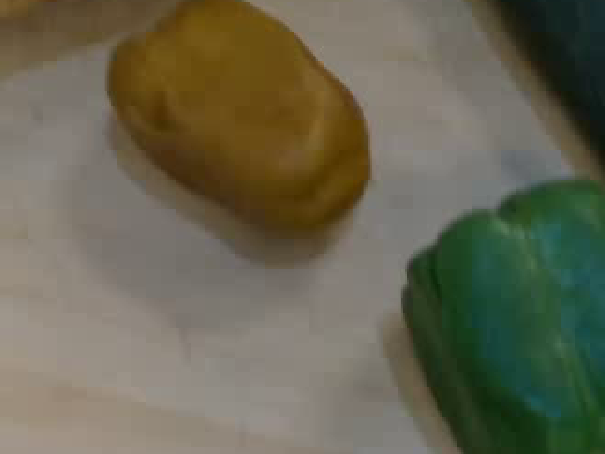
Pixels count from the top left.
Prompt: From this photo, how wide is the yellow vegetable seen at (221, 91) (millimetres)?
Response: Roughly 58mm

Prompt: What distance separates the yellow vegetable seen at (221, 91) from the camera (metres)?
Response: Roughly 0.348m

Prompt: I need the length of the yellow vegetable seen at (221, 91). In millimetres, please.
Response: Roughly 83mm

